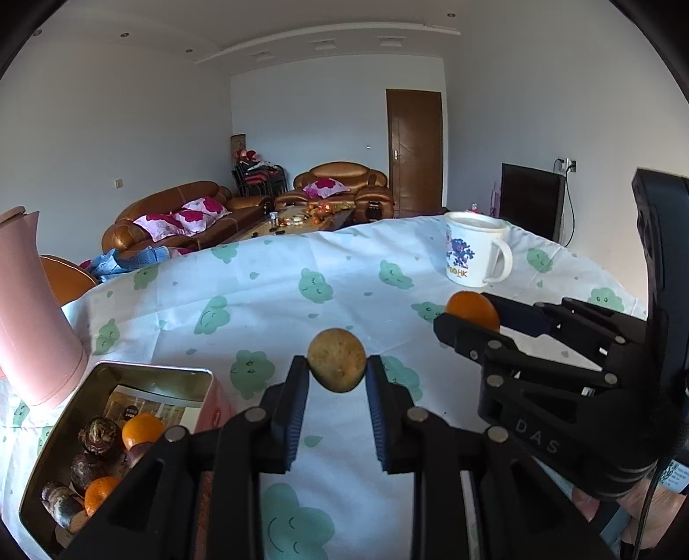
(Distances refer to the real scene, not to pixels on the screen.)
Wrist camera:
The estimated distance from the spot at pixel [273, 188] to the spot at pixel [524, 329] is 4.18 metres.
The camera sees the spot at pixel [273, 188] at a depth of 3.87 metres.
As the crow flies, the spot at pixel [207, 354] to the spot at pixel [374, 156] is 4.25 metres.
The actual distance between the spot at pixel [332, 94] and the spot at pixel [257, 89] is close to 1.32 metres.
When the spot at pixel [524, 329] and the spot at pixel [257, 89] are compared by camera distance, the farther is the spot at pixel [257, 89].
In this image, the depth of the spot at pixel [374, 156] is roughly 3.93 metres.
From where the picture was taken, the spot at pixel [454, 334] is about 0.14 metres away.
